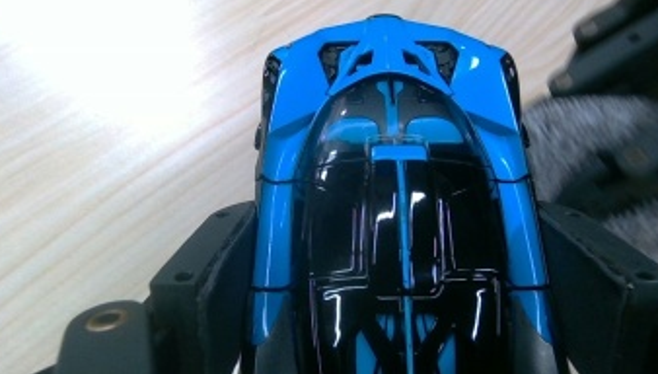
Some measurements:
the blue toy car at (x=398, y=211) → the spot at (x=546, y=51) length: 268 millimetres
further back: the spot at (x=20, y=312) or the blue toy car at (x=398, y=211): The spot at (x=20, y=312)
greater camera distance (the spot at (x=583, y=8), the spot at (x=302, y=308)): The spot at (x=583, y=8)
depth at the spot at (x=152, y=205): 211 millimetres
measured depth of the spot at (x=546, y=51): 288 millimetres
true distance the spot at (x=20, y=312) to the spot at (x=600, y=57): 243 millimetres
farther target (the spot at (x=600, y=57), the spot at (x=230, y=0)): The spot at (x=230, y=0)
the spot at (x=230, y=0) distance from the spot at (x=152, y=205): 167 millimetres
